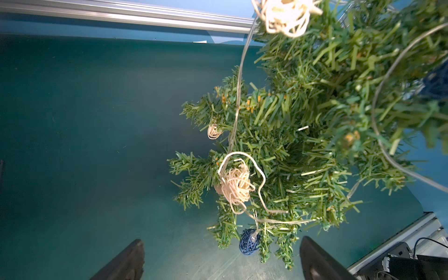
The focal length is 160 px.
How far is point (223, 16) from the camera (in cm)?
49.0
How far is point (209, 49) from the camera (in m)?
0.508
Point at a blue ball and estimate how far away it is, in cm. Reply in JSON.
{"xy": [249, 243], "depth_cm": 20.7}
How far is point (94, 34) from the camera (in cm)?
40.8
